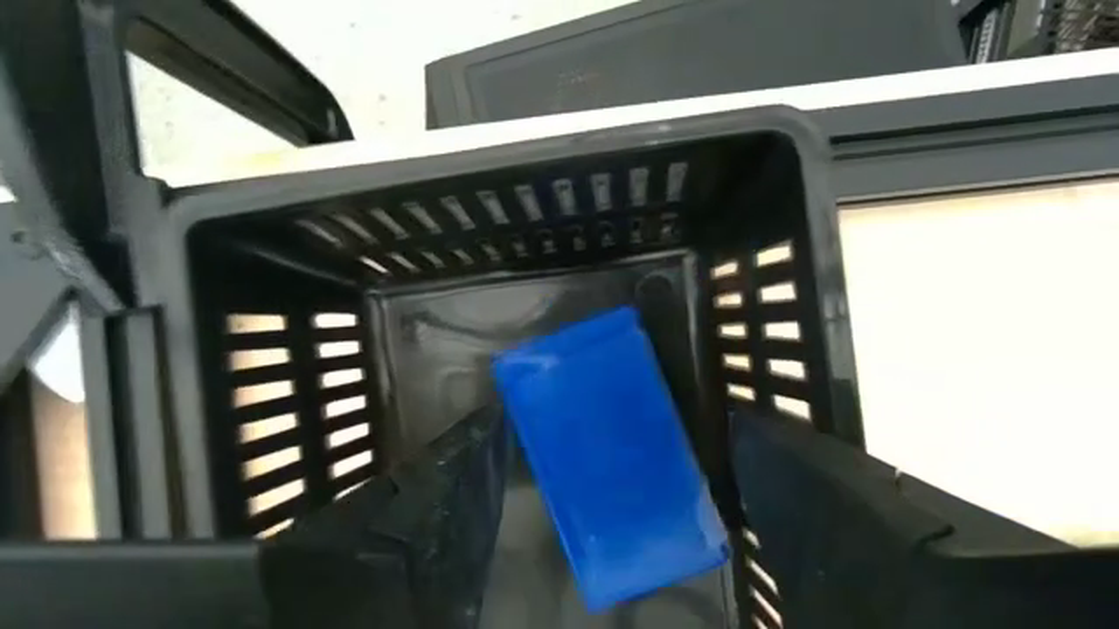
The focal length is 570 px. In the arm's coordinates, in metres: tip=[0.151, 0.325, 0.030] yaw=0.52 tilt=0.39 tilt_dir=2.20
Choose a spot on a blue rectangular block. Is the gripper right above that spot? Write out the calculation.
Blue rectangular block: pixel (611, 458)
Going straight down, the gripper lands at: (614, 414)
Gap right in the image ≈ -0.001 m
Gap up in the image ≈ -0.008 m
Image right, in the arm's axes = (cos(yaw), sin(yaw)) = (cos(0.52), sin(0.52)) = (0.868, 0.497)
Image up, in the arm's axes = (-sin(yaw), cos(yaw)) = (-0.497, 0.868)
Move = gap right × image right + gap up × image up = -0.001 × (0.868, 0.497) + (-0.008) × (-0.497, 0.868) = (0.003, -0.007) m
New position = tip + move = (0.151, 0.325) + (0.003, -0.007) = (0.154, 0.318) m
Length of the move = √(0.003² + (-0.007)²) = 0.008 m
Lined up (within 0.02 m)? 0.008 < 0.02, so yes
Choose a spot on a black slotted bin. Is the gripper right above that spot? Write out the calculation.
Black slotted bin: pixel (282, 352)
Going straight down, the gripper lands at: (614, 414)
Gap right in the image ≈ -0.068 m
Gap up in the image ≈ 0.012 m
Image right, in the arm's axes = (cos(yaw), sin(yaw)) = (cos(0.52), sin(0.52)) = (0.868, 0.497)
Image up, in the arm's axes = (-sin(yaw), cos(yaw)) = (-0.497, 0.868)
Move = gap right × image right + gap up × image up = -0.068 × (0.868, 0.497) + 0.012 × (-0.497, 0.868) = (-0.065, -0.023) m
New position = tip + move = (0.151, 0.325) + (-0.065, -0.023) = (0.086, 0.302) m
Length of the move = √((-0.065)² + (-0.023)²) = 0.069 m
Lined up (within 0.02 m)? 0.069 ≥ 0.02, so no
